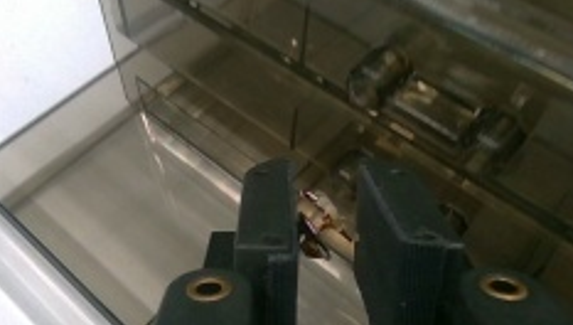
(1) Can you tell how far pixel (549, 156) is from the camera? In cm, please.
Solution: 10.0 centimeters
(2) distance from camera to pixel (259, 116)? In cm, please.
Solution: 16.0 centimeters
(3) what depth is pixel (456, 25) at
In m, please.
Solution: 0.097 meters
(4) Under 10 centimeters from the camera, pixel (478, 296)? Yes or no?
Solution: Yes
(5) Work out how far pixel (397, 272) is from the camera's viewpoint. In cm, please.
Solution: 7.3 centimeters
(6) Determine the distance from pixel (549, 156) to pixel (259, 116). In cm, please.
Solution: 8.3 centimeters
